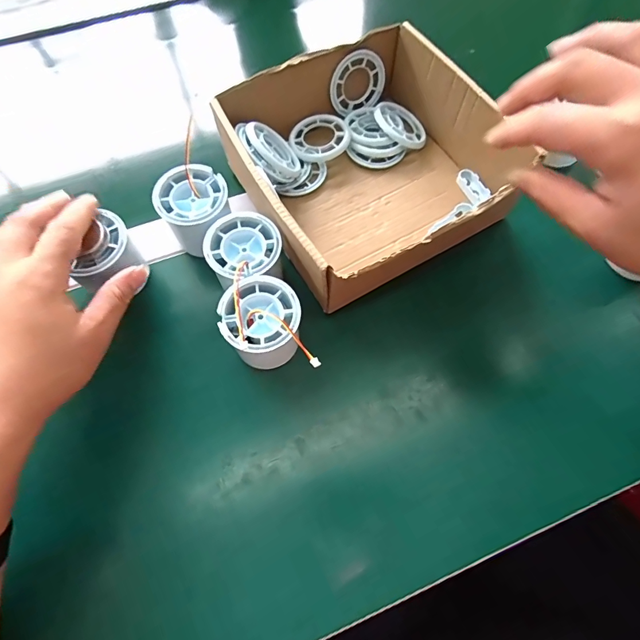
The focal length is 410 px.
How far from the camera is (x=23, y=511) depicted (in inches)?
9.91

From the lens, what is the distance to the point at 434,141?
1.299ft

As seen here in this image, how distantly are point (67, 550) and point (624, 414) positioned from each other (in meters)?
0.421

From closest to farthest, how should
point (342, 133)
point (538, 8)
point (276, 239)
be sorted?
point (276, 239) → point (342, 133) → point (538, 8)

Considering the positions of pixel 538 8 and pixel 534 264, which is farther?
pixel 538 8

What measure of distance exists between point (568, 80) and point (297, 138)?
236 millimetres

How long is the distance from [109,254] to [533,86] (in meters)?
0.286

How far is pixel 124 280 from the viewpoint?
0.284 metres

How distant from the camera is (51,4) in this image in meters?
0.484

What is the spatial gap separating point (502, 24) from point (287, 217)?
84.8 centimetres

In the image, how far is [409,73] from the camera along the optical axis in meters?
0.380

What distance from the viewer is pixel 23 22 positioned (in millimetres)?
479

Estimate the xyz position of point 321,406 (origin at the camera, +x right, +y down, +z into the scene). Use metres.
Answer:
(0.001, 0.068, 0.318)

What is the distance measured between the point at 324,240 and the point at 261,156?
8.5 cm

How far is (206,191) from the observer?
32.1cm

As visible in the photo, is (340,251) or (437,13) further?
(437,13)

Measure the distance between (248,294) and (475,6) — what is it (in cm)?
89.6

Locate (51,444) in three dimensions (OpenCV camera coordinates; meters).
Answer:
(-0.178, 0.083, 0.271)

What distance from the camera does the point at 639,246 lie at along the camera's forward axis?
0.619 feet

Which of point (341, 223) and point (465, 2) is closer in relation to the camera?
point (341, 223)

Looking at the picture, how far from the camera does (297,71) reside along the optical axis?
355 mm

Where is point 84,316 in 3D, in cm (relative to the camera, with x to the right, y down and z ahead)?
(-14.8, -0.2, 25.5)

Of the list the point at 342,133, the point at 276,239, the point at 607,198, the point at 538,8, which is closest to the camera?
the point at 607,198
